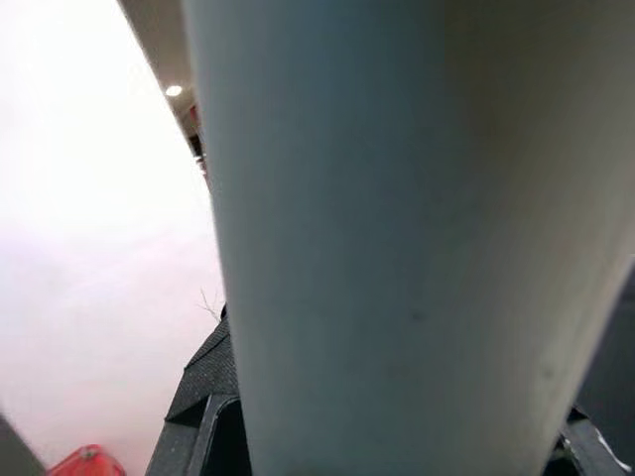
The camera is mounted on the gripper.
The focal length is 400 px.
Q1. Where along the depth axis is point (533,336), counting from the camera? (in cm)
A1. 5.5 centimetres

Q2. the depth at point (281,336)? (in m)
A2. 0.057 metres

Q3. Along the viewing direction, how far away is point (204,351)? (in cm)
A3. 7.7 centimetres

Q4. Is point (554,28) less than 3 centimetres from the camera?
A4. Nope

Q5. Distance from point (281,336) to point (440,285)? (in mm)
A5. 23 millimetres

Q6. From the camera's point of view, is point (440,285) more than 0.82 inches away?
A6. Yep

